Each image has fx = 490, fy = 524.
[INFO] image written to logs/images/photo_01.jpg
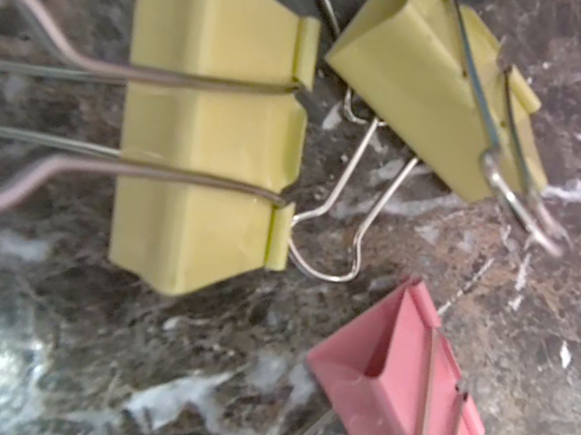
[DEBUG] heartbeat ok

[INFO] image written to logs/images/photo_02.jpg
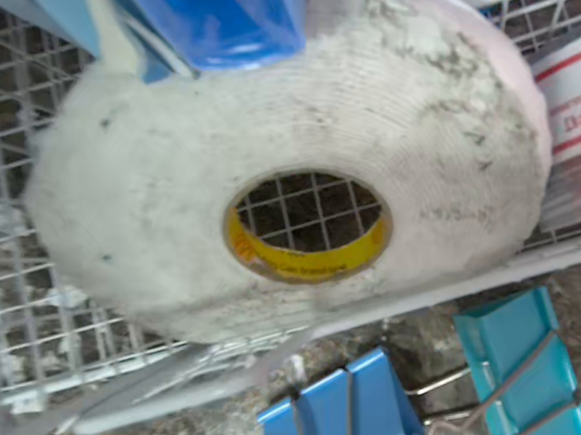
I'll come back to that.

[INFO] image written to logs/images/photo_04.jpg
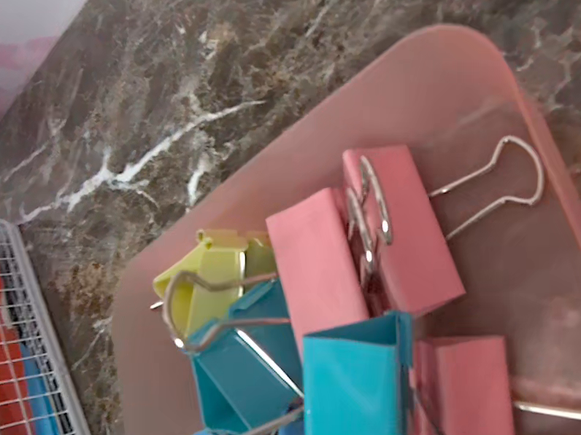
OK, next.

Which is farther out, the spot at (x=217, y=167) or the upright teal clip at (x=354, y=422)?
the spot at (x=217, y=167)

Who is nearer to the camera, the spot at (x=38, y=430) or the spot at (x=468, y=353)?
the spot at (x=468, y=353)

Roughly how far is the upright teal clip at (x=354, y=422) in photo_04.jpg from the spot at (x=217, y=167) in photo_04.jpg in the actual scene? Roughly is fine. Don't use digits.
sixteen centimetres

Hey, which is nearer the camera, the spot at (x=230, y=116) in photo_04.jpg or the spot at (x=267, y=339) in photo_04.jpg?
the spot at (x=267, y=339) in photo_04.jpg

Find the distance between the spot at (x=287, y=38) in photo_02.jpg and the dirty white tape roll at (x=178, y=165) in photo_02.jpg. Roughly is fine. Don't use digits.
four centimetres

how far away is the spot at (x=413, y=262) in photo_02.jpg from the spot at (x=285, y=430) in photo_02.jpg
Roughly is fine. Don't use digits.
eight centimetres

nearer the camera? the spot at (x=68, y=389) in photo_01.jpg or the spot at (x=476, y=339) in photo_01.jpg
the spot at (x=68, y=389) in photo_01.jpg

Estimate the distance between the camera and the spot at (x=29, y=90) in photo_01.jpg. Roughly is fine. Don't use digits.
ten centimetres

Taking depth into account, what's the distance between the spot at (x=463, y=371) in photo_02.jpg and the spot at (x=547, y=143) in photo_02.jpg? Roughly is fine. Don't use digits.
nine centimetres

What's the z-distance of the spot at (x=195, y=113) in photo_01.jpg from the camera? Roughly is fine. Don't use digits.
eight centimetres

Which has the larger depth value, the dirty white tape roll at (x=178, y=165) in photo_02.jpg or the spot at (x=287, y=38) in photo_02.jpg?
the dirty white tape roll at (x=178, y=165) in photo_02.jpg

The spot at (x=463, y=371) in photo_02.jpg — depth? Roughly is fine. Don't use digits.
seventeen centimetres

